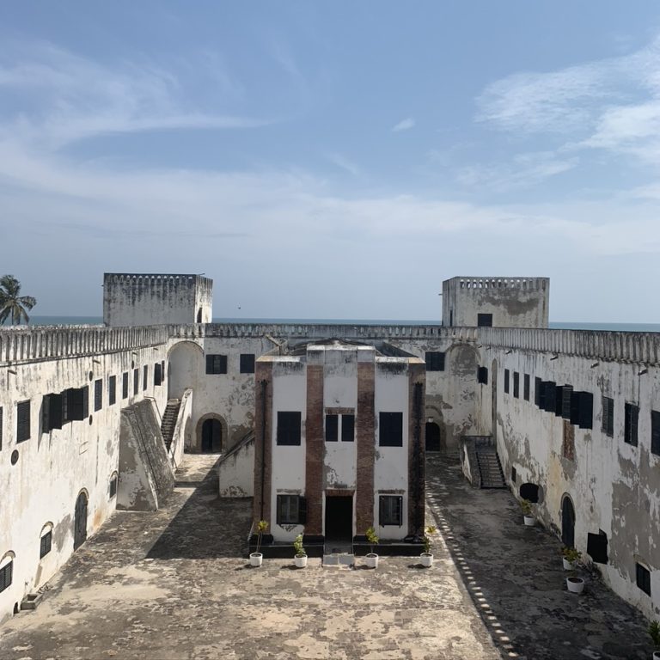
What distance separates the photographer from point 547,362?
79.5 ft

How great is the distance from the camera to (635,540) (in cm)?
1659

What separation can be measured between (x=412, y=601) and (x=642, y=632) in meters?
5.93

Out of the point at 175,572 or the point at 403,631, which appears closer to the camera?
the point at 403,631

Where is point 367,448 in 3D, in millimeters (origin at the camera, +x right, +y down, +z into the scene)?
(1325, 4188, 21484)

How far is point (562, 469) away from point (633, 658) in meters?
8.48

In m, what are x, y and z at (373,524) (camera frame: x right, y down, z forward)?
(1.53, 6.86, 21.36)

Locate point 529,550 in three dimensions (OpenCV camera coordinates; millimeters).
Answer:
(7087, 7819, 21500)

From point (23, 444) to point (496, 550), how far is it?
52.0 ft

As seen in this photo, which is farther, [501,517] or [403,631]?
[501,517]

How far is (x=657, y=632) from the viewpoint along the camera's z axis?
14156mm

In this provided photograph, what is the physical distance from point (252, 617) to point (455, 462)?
20616 millimetres

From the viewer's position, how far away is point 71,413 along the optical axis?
20.0 metres

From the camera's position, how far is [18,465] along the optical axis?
54.2ft

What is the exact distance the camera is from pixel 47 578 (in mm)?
18422

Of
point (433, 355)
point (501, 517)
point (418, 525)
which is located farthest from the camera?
point (433, 355)

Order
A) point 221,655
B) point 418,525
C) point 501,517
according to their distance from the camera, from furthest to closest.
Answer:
1. point 501,517
2. point 418,525
3. point 221,655

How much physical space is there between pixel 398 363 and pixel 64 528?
12.5 m

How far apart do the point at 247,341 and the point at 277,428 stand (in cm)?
1578

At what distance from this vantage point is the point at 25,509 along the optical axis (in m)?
16.9

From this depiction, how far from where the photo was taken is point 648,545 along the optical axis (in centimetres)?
1591

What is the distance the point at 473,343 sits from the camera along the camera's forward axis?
36.9 meters

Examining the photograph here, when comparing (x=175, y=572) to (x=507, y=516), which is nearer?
(x=175, y=572)
